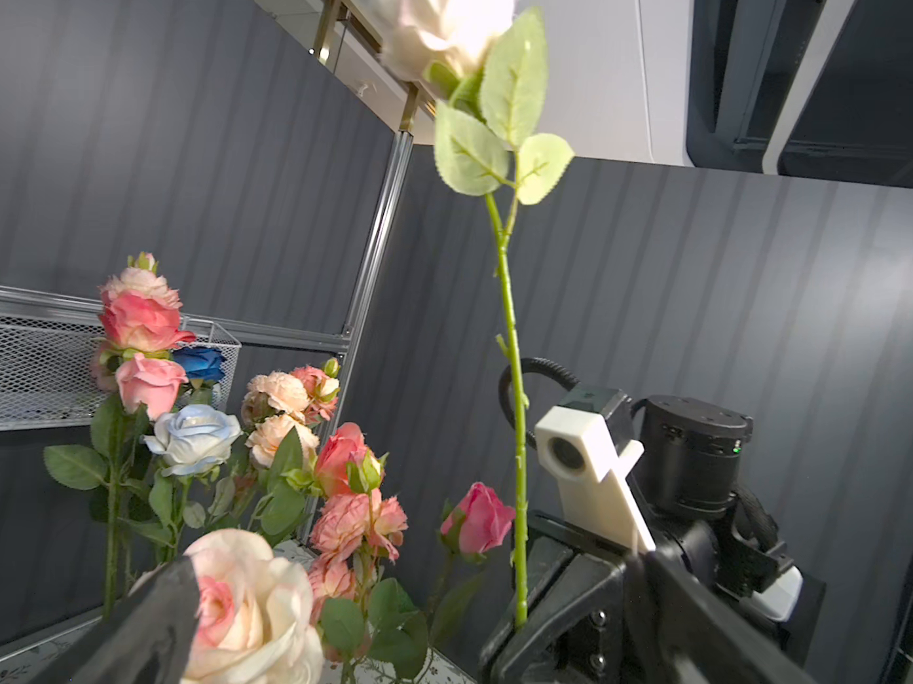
(1) Seen through the back of a slide of this image, which side holds the pink rosebud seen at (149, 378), right or left? Return JSON.
Solution: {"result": "right"}
(2) With the gripper at the image centre, which of its sides is less likely to bump the pink rosebud, right or left? Return JSON.
Solution: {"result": "right"}
